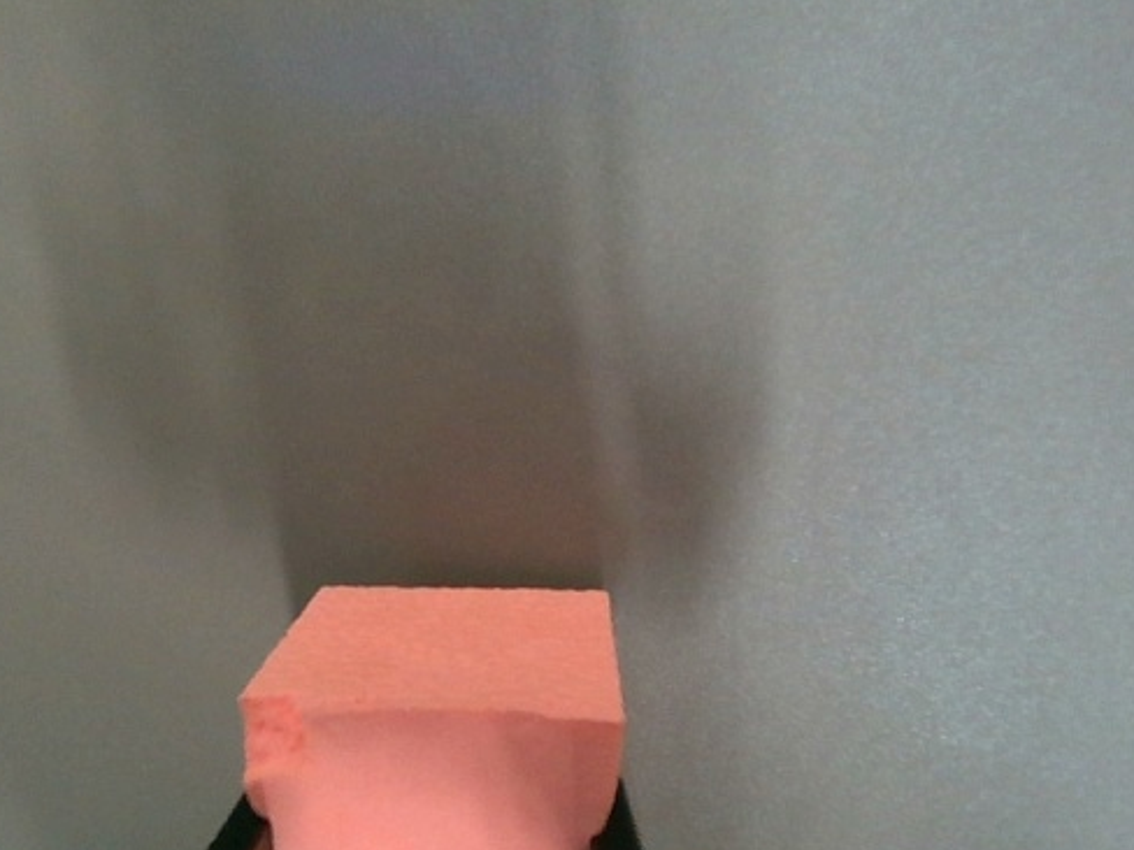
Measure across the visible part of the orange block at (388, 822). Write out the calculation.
True size ≈ 5.1 cm
Opposite edges: (270, 822), (603, 822)
Size in the image = 603 - 270 = 333 px
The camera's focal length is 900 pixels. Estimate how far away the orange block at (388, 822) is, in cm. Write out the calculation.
Depth = focal length * true size / size in the image = 900 * 5.1 / 333 = 13.8 cm
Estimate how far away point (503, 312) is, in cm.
17.8
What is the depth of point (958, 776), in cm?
18.3
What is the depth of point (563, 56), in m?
0.163
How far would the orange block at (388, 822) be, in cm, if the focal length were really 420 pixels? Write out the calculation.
Depth = focal length * true size / size in the image = 420 * 5.1 / 333 = 6.4 cm
